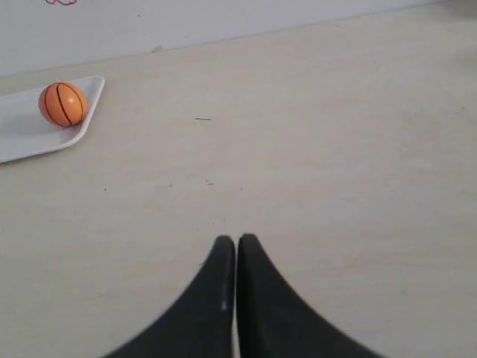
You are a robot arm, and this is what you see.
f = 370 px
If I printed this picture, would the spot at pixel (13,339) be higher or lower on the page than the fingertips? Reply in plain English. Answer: In the picture, the spot at pixel (13,339) appears lower than the fingertips.
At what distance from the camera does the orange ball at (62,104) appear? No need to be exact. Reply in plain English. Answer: The depth of the orange ball at (62,104) is 47 cm.
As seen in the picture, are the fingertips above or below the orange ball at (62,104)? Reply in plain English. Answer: In the picture, the fingertips are below the orange ball at (62,104).
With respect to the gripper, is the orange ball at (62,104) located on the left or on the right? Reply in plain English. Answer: Relative to the gripper, the orange ball at (62,104) is on the left.
